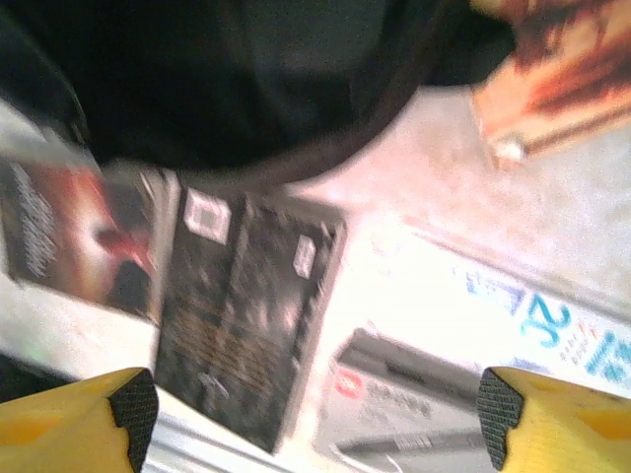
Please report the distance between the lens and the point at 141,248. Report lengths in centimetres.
Around 35 centimetres.

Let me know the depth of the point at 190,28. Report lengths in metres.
The depth is 0.29 metres.

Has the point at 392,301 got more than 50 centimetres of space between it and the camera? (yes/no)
No.

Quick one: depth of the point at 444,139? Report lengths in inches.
Roughly 10 inches from the viewpoint.

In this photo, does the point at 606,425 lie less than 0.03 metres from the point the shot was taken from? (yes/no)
No.

